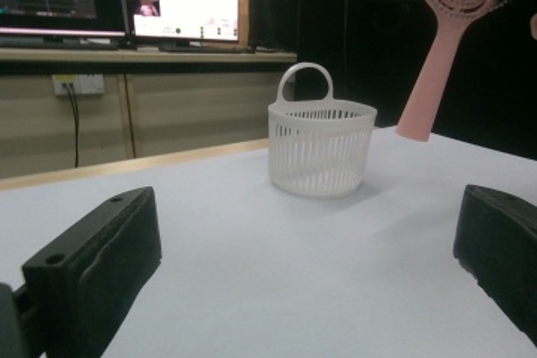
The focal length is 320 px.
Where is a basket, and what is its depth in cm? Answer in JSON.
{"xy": [319, 130], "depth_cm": 33.5}
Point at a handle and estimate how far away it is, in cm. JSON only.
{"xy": [303, 64], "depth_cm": 39.1}
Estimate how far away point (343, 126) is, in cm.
34.0
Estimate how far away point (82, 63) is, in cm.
120.3
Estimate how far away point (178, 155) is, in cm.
52.9
